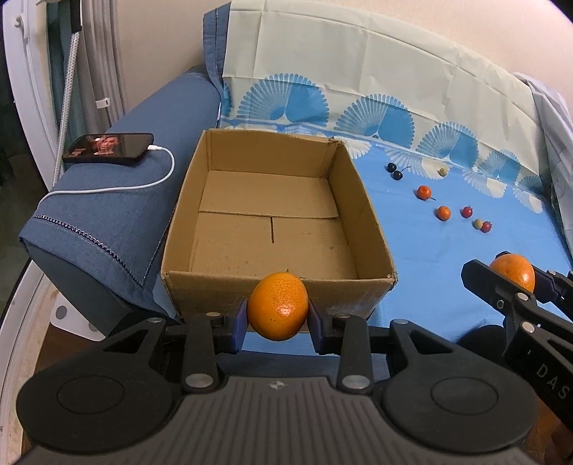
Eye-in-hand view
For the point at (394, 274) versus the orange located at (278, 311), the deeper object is the point at (394, 274).
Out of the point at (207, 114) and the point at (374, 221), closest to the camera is the point at (374, 221).
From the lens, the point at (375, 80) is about 66.0 centimeters away.
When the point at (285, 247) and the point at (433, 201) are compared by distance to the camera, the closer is the point at (285, 247).
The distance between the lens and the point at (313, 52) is 62.2 centimeters.
